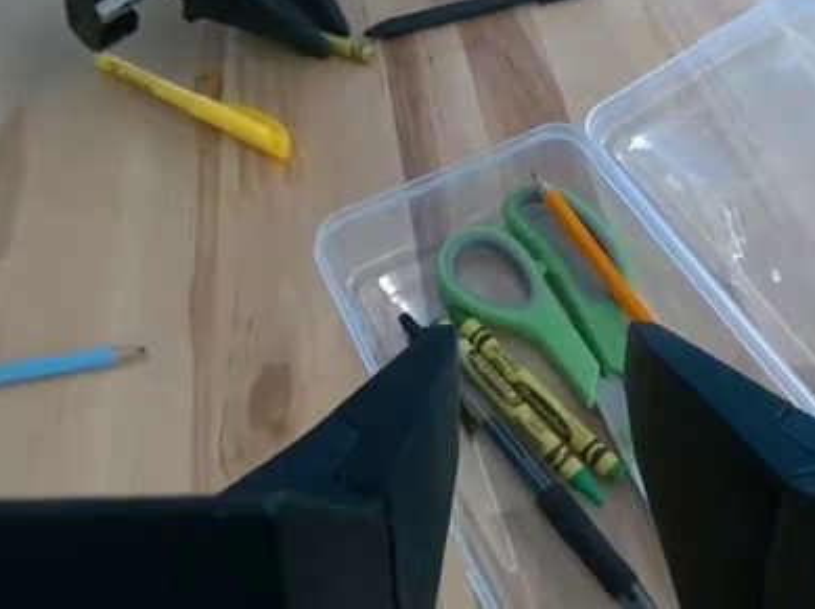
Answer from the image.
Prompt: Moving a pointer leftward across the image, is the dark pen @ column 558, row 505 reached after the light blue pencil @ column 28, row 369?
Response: No.

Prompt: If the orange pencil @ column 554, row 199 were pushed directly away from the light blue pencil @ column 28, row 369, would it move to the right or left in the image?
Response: Right.

